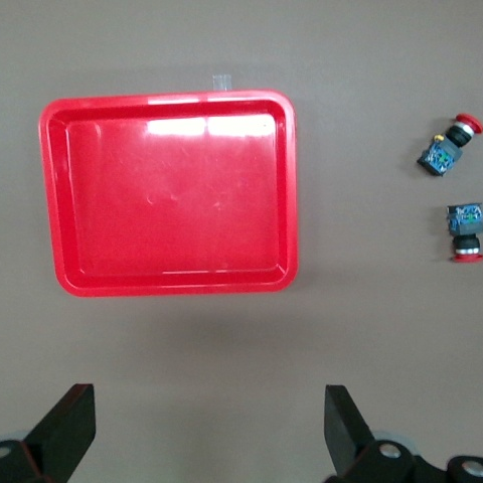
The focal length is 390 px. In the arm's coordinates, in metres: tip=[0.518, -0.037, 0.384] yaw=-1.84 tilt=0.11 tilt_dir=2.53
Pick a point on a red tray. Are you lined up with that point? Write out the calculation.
Red tray: at (170, 98)
Going straight down, the gripper lands at: (238, 236)
Gap right in the picture ≈ -0.082 m
Gap up in the picture ≈ 0.184 m
Picture right, in the arm's axes = (cos(yaw), sin(yaw)) = (cos(-1.84), sin(-1.84)) = (-0.266, -0.964)
Picture up, in the arm's axes = (-sin(yaw), cos(yaw)) = (0.964, -0.266)
Move = gap right · picture right + gap up · picture up = -0.082 · (-0.266, -0.964) + 0.184 · (0.964, -0.266) = (0.199, 0.030) m
Target = tip + move = (0.518, -0.037) + (0.199, 0.030) = (0.717, -0.007) m
Length of the move = √(0.199² + 0.030²) = 0.201 m
Lined up (within 0.02 m)? 0.201 ≥ 0.02, so no
